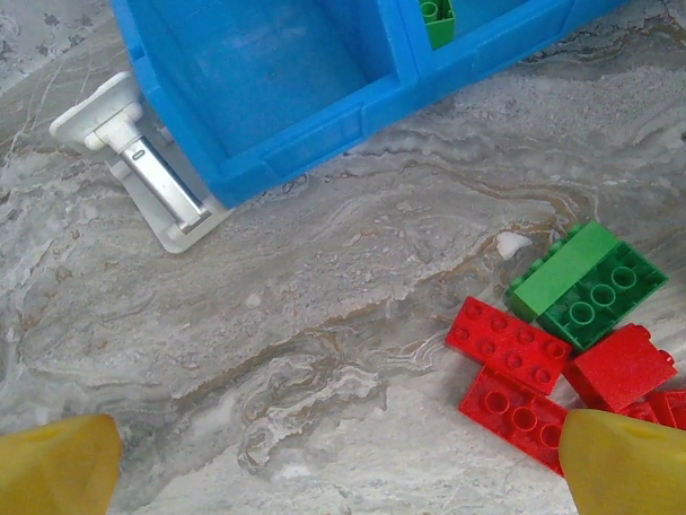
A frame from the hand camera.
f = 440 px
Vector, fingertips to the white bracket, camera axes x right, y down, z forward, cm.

(-14.9, -13.2, 19.1)

